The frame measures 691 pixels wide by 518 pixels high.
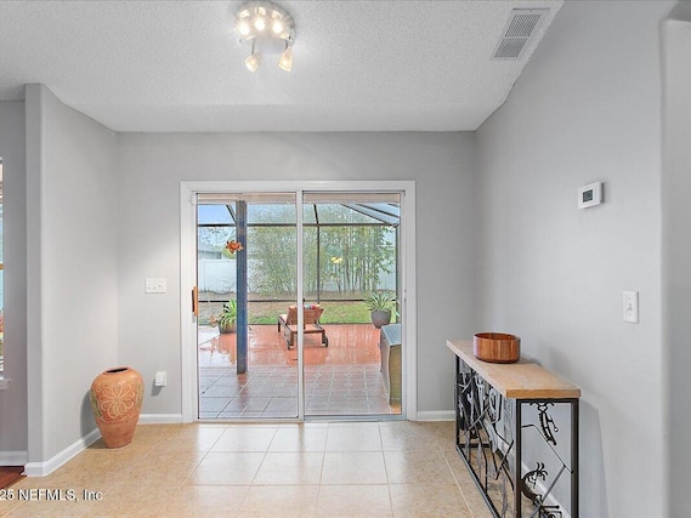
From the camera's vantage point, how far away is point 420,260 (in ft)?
11.8

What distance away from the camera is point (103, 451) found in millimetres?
3097

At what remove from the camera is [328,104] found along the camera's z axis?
2985mm

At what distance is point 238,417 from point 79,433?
1.15m

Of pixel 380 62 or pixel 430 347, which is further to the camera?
pixel 430 347

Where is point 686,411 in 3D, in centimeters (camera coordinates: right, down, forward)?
(115, 52, 137)

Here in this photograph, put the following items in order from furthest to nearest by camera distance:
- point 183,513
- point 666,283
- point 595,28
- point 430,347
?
point 430,347, point 183,513, point 595,28, point 666,283

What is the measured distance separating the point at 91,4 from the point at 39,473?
2830 millimetres

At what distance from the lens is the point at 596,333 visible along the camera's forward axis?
5.82 feet

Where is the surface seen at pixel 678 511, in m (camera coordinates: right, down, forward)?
(1.12, 0.85, 1.37)

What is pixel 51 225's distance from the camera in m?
2.85

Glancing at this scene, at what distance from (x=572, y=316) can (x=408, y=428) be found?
73.6 inches

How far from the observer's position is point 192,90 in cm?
284

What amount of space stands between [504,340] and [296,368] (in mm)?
1980

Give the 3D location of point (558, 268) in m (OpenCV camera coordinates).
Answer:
(1.11, 0.05, 2.13)

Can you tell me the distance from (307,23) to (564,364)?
2.19 meters

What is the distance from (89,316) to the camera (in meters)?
3.25

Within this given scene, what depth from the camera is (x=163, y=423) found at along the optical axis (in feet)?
11.8

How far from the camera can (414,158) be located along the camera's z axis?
11.8 feet

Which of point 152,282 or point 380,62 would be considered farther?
point 152,282

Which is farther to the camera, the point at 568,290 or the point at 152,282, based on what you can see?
the point at 152,282

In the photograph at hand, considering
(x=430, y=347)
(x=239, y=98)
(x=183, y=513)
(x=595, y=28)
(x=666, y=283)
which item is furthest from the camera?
(x=430, y=347)

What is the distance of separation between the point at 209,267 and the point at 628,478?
3.24 metres
